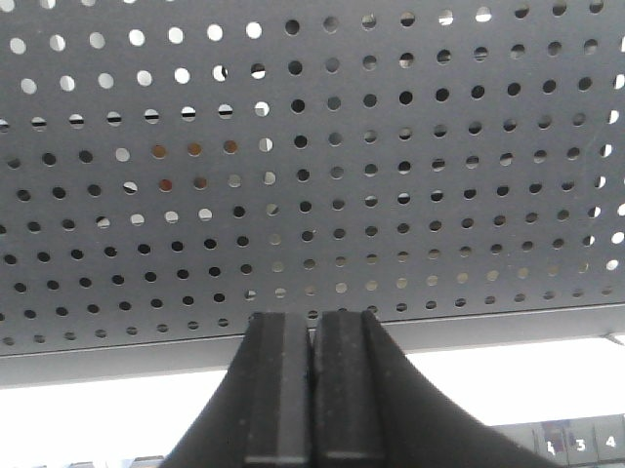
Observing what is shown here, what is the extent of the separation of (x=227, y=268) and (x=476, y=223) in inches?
4.88

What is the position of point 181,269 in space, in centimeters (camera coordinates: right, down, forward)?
(-6.4, 2.5, 24.0)

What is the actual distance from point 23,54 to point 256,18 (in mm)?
94

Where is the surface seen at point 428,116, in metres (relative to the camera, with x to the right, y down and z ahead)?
(0.052, -0.045, 0.214)

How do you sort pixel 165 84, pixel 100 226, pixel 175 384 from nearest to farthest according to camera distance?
pixel 165 84, pixel 100 226, pixel 175 384

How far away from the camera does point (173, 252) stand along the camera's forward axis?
0.233 m

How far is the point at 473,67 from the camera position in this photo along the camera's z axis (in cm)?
20.6

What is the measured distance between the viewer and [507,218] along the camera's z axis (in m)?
0.237

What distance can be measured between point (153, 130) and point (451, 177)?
136 millimetres

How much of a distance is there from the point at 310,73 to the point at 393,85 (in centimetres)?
3.6

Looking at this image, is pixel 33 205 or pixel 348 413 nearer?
pixel 348 413

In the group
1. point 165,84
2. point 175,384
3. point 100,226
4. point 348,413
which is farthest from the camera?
point 175,384

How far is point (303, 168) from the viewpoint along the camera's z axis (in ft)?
0.721

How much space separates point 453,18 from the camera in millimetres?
199

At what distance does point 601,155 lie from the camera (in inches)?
8.93

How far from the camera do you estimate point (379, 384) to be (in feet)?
0.263

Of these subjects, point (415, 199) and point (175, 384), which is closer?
point (415, 199)

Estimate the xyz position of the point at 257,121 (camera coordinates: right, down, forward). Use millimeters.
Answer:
(-23, -43, 210)

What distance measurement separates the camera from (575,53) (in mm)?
207

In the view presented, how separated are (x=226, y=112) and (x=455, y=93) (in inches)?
3.92

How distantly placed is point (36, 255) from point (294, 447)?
0.674 ft

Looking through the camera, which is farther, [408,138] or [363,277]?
[363,277]

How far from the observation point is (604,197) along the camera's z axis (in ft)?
0.774
